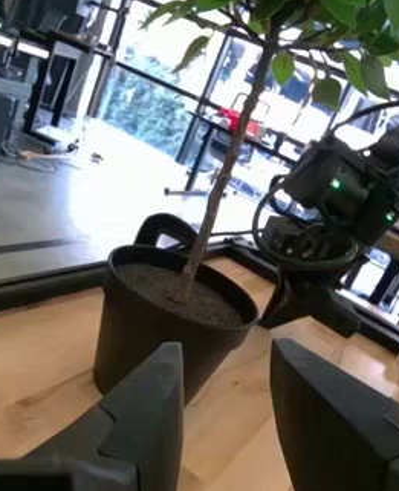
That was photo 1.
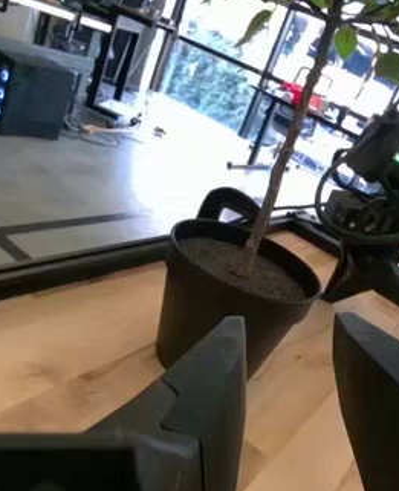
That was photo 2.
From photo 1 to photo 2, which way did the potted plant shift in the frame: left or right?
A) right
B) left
A
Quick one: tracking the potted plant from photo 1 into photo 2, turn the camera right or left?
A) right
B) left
A
